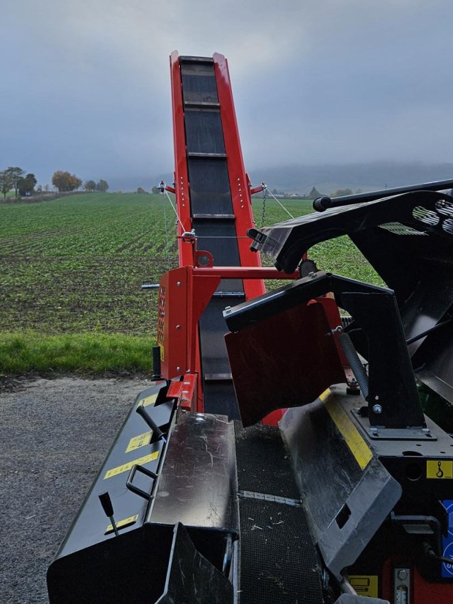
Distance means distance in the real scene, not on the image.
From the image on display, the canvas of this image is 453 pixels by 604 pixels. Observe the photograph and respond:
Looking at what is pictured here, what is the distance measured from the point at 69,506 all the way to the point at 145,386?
3.02 metres

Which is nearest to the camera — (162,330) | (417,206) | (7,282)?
(417,206)

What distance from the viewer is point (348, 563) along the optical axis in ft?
6.01

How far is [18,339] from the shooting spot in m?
8.66

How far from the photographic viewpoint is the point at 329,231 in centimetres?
196

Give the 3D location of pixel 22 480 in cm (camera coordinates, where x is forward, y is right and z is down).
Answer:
(501, -134, 116)

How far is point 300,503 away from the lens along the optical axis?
2155mm

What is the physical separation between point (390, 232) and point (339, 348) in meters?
0.60

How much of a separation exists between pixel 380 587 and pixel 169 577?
2.33 feet

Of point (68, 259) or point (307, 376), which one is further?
point (68, 259)

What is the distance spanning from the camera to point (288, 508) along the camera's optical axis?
83.0 inches

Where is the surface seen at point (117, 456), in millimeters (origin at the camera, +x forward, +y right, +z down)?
(2417, -347, 489)

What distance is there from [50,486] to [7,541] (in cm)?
80

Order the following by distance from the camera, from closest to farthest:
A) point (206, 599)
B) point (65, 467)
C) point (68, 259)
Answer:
1. point (206, 599)
2. point (65, 467)
3. point (68, 259)

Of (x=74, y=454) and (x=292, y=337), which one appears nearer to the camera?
(x=292, y=337)

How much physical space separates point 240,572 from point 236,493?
359mm

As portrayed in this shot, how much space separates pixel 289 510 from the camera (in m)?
2.10

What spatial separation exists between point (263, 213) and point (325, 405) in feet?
12.2

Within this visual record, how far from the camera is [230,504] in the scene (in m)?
2.02

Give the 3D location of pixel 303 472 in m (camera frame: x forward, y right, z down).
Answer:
(2.29, 0.24, 0.52)

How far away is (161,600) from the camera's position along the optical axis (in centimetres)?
138

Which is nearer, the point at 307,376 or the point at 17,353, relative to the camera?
the point at 307,376

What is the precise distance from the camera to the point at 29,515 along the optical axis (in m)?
4.46
